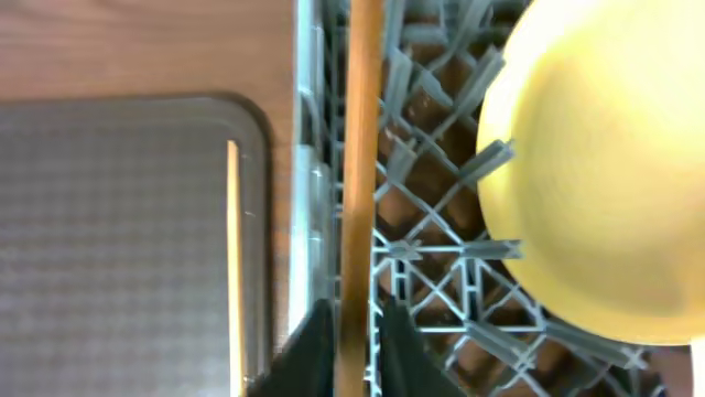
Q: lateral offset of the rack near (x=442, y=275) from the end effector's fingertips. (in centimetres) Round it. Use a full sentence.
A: The off-center distance of the rack near (x=442, y=275) from the gripper centerline is 7 cm to the right.
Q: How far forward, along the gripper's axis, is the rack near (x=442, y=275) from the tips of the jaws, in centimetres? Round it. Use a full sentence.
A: Along the gripper's pointing direction, the rack near (x=442, y=275) lies ahead of the fingertips by 14 cm.
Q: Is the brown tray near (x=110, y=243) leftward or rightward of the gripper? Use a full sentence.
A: The brown tray near (x=110, y=243) is positioned to the gripper's left.
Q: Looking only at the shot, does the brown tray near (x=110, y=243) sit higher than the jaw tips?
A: Yes.
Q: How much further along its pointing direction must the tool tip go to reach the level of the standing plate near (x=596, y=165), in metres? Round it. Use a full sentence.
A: Depth-wise, along the approach, the standing plate near (x=596, y=165) lies in front of the fingers by 0.11 m.
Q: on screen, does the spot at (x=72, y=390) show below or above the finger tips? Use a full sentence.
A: The spot at (x=72, y=390) appears below the finger tips in the 2D image.
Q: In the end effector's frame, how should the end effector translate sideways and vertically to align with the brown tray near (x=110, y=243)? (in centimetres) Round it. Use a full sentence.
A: The in-plane displacement from the gripper axis to the brown tray near (x=110, y=243) amounts to 19 cm to the left and 8 cm down.
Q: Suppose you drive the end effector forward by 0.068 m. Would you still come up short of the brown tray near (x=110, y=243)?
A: Yes.
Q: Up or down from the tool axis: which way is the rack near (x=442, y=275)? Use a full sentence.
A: In the gripper's frame, pointing straight at the rack near (x=442, y=275) requires the gripper to move down.
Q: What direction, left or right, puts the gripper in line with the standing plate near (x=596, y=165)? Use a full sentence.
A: For alignment with the standing plate near (x=596, y=165), the direction of travel is right.
